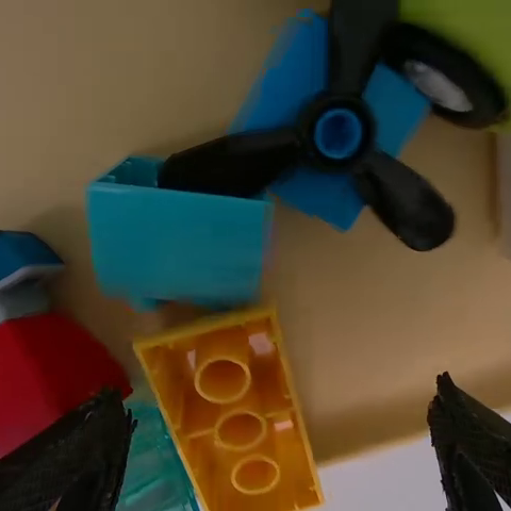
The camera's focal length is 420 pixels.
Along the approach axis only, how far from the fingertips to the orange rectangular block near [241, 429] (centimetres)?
0.7 cm.
